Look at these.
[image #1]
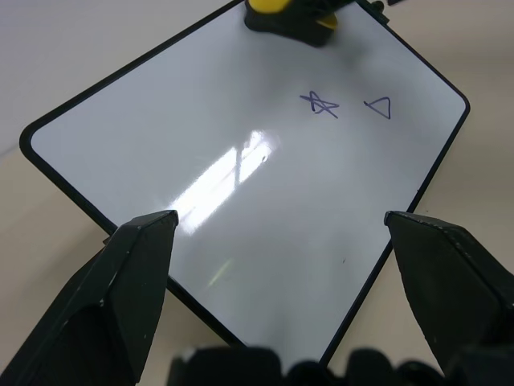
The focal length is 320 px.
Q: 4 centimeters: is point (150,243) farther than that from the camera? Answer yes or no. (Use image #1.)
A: Yes
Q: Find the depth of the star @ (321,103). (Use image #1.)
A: 22.5 centimeters
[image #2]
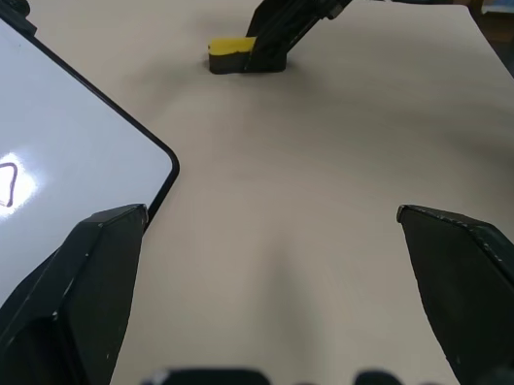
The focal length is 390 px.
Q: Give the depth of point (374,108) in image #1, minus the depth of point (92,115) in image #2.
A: 4.0 centimeters
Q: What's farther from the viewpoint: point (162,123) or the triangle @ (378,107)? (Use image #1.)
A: The triangle @ (378,107)
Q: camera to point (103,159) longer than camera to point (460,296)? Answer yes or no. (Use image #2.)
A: Yes
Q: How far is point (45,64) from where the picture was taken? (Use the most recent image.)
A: 19.4 centimeters
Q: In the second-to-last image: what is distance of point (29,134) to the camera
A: 15.6 centimeters
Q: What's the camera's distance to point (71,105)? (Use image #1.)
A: 16.7 centimeters
